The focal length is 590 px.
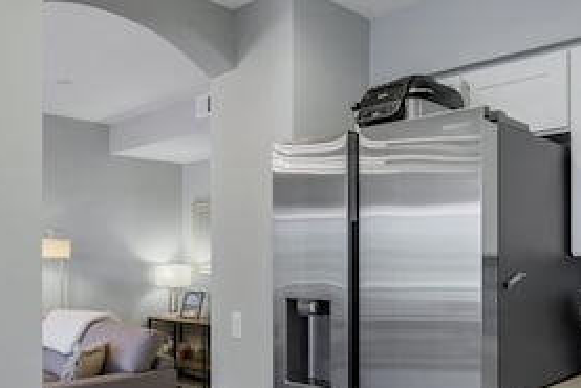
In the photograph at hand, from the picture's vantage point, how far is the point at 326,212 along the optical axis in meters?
2.11

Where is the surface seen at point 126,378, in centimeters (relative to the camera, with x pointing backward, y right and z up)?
(-385, -102, -120)

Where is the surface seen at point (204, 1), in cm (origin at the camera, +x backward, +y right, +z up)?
(-280, -34, 81)

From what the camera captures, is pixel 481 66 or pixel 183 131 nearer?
pixel 481 66

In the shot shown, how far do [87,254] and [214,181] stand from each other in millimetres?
4159

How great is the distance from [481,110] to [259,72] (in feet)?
4.09

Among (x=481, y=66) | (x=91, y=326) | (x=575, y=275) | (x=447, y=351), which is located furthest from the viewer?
(x=91, y=326)

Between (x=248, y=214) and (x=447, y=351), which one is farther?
(x=248, y=214)

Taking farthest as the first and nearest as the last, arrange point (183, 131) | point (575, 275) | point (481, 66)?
point (183, 131) → point (481, 66) → point (575, 275)

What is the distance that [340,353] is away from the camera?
1986mm

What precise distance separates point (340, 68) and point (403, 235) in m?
1.12

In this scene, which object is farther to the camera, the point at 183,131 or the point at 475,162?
the point at 183,131

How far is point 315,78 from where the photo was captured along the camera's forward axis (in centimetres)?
262

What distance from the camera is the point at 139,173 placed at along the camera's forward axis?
23.3 ft

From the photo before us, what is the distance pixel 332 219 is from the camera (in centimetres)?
208

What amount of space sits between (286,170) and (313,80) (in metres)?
0.52

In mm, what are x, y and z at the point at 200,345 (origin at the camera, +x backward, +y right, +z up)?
(-6468, -945, -1667)

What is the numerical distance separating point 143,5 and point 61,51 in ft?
6.79

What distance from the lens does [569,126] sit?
2.04 metres

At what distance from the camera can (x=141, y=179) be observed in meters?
7.10

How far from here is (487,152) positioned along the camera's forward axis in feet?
5.50

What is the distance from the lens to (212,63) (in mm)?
2873

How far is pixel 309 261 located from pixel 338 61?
1.02 metres
